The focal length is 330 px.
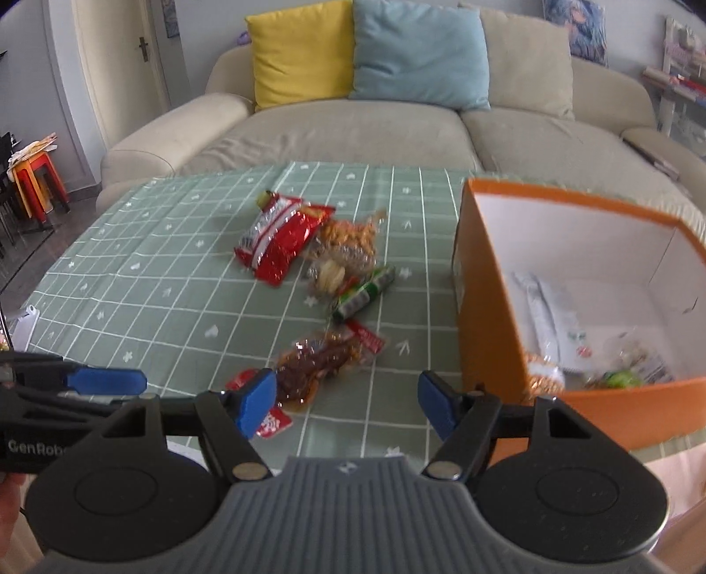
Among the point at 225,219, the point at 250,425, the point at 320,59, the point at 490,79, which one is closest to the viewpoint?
the point at 250,425

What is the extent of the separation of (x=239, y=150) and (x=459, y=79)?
2.227ft

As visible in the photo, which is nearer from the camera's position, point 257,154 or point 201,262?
point 201,262

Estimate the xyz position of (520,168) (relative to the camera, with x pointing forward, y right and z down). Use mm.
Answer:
(567, 347, -262)

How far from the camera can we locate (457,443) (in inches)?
2.62

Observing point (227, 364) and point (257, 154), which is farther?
point (257, 154)

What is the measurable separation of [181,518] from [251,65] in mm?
1421

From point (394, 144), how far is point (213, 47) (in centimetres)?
124.3

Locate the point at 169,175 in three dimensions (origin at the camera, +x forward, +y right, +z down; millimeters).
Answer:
(720, -464, -316)

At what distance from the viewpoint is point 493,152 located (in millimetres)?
624

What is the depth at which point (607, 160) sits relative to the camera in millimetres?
594

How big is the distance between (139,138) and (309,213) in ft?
2.497

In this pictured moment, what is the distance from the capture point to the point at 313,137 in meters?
0.693

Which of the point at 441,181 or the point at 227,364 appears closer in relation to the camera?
the point at 227,364

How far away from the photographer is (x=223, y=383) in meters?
0.275

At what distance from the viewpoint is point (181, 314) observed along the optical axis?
1.114 ft

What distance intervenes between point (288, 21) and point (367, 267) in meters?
1.071

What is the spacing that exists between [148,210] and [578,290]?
2.335 feet

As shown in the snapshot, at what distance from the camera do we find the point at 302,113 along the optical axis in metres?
0.853

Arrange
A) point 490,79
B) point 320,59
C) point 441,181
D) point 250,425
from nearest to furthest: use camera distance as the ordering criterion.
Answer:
point 250,425 < point 441,181 < point 490,79 < point 320,59

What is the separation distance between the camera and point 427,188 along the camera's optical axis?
19.61 inches

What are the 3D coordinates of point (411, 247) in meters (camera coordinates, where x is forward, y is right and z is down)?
(0.391, 0.075, -0.061)

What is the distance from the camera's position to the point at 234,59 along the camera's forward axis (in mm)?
1040
